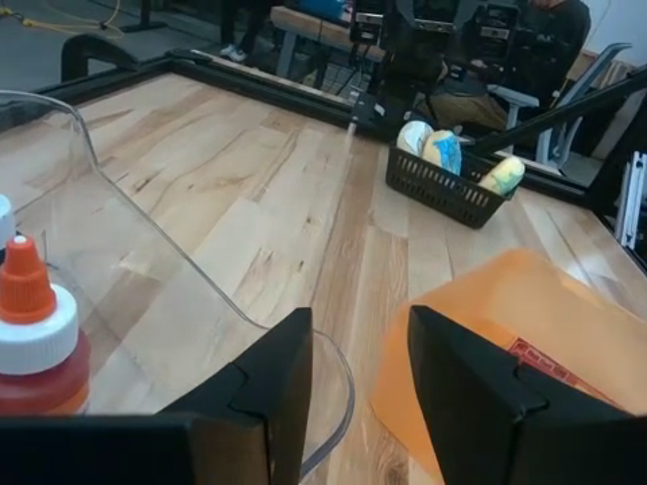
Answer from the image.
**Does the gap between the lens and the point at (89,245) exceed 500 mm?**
no

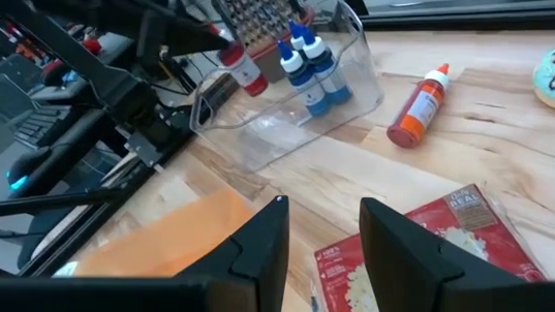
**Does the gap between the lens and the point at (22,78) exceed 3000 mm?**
no

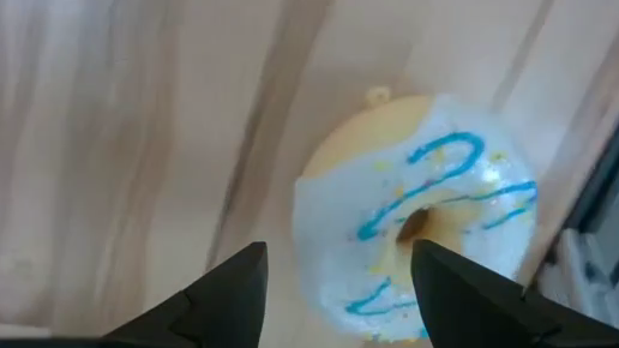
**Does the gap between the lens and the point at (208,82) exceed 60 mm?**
yes

